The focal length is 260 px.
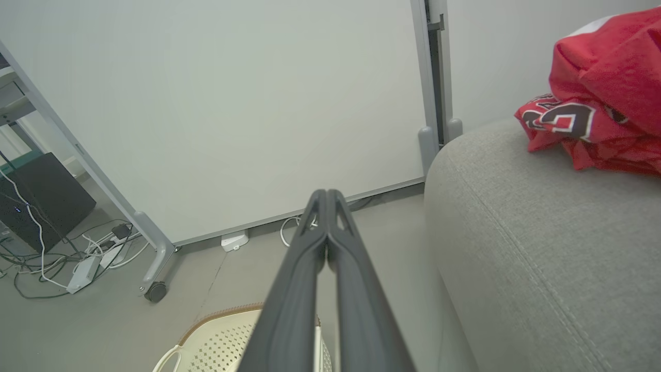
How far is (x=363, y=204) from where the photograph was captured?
89.1 centimetres

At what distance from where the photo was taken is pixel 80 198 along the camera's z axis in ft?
5.571

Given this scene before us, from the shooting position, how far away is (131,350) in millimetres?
682

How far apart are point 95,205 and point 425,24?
2383mm

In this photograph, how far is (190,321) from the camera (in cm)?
70.7

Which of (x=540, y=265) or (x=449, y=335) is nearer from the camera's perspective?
(x=540, y=265)

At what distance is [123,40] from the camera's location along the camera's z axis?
1.881ft

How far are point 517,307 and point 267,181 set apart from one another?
0.684 metres

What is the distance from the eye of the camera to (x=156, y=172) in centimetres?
76.5

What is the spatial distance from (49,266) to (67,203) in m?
0.534

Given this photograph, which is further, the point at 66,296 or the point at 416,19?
the point at 66,296

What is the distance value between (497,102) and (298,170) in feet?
1.901

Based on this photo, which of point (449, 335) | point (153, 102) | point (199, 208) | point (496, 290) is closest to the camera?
point (496, 290)

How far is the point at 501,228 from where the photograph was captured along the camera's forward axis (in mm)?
259

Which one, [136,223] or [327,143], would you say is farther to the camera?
[136,223]

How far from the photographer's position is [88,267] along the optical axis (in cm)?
106.9

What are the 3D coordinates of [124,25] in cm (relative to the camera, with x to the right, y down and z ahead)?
(-46.8, -36.4, 55.6)

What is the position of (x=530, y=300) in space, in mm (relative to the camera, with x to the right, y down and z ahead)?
(170, 99, 205)

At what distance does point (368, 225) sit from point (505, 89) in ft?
1.742

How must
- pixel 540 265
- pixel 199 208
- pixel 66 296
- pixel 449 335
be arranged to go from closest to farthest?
pixel 540 265
pixel 449 335
pixel 199 208
pixel 66 296

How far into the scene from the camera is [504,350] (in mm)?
231

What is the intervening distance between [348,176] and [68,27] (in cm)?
79.1

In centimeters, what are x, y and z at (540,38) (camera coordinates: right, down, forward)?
(50.9, -34.9, 57.8)
